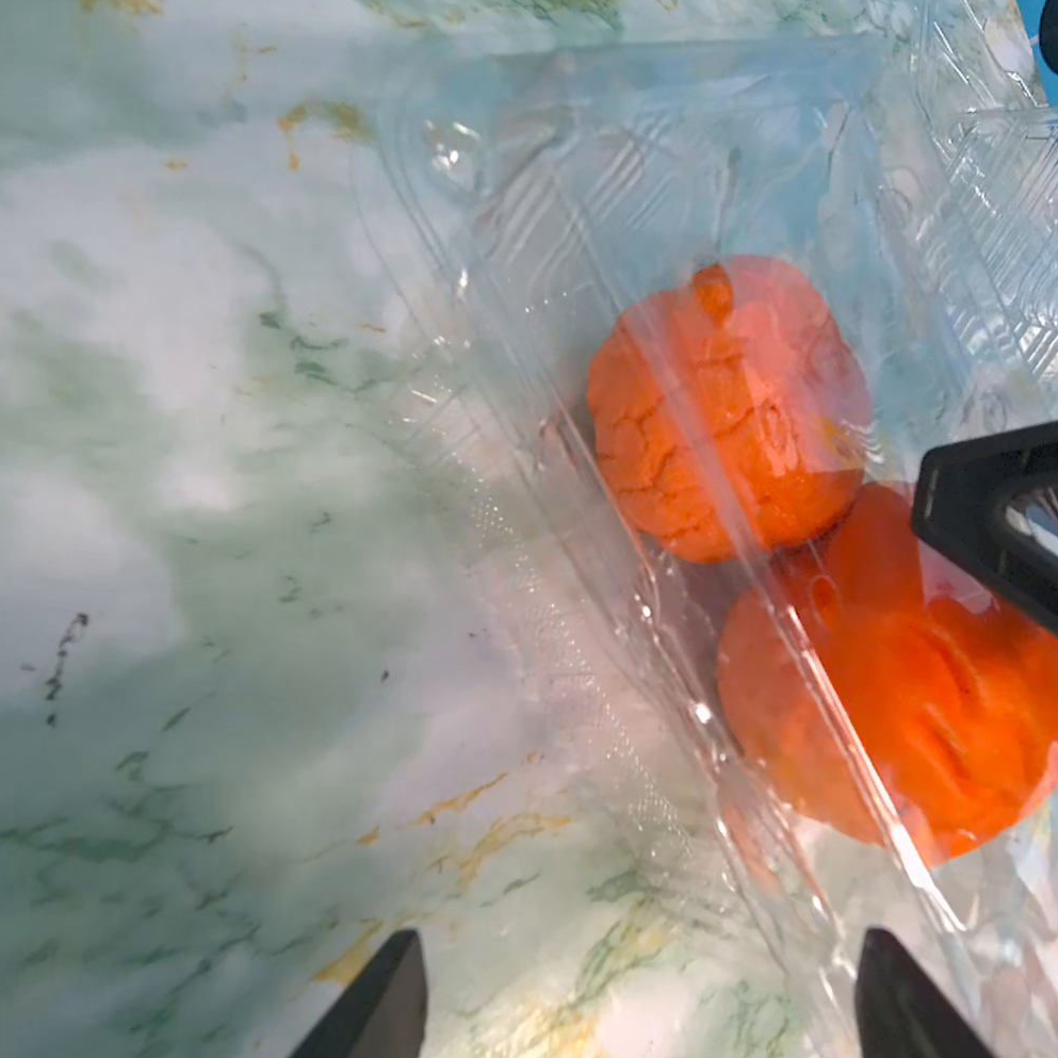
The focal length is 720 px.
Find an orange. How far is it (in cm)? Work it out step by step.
Position in the image: (725, 377)
Opposite edges: (664, 292), (793, 544)
Span in the image = sqrt((793 - 664)^2 + (544 - 292)^2) = 283 px
Actual span: about 5.5 cm
Distance = focal length * actual span / span in the image = 720 * 5.5 / 283 = 14.0 cm
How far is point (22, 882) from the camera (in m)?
0.10
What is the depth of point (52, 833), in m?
0.10
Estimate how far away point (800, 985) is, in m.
0.18
